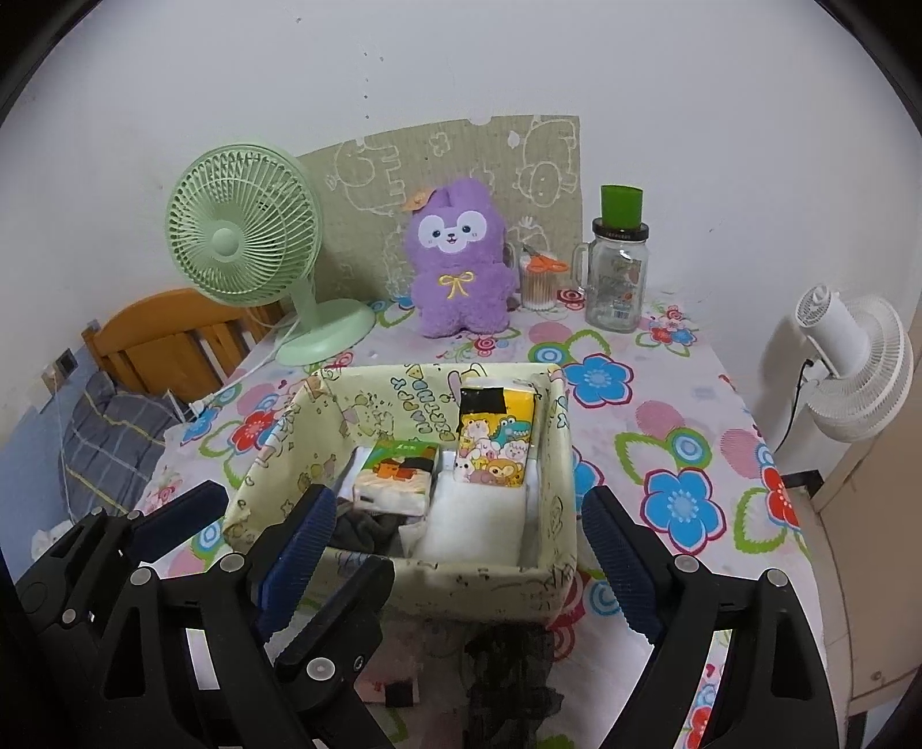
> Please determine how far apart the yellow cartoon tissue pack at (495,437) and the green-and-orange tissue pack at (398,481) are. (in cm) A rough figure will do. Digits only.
7
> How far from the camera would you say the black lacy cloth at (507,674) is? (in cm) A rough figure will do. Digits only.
15
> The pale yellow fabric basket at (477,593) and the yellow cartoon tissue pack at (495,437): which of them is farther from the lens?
yellow cartoon tissue pack
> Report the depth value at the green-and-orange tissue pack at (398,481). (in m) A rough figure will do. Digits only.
0.23
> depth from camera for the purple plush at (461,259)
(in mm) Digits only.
422
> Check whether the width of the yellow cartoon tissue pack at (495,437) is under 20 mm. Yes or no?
no
